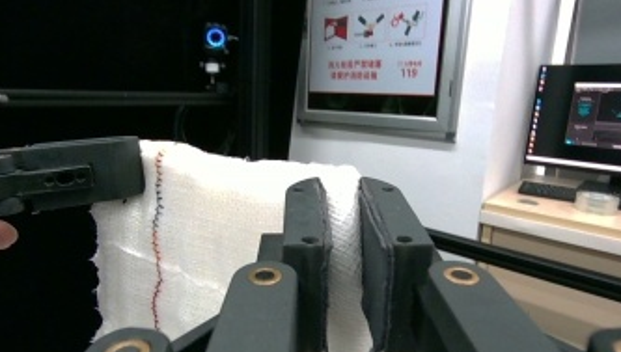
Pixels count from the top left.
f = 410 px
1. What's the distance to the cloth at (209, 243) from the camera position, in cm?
16.1cm
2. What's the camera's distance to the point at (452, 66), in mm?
1202mm
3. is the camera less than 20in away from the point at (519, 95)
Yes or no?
no
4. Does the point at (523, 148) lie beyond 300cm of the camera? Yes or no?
no
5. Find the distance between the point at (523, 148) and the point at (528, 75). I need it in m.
0.264m
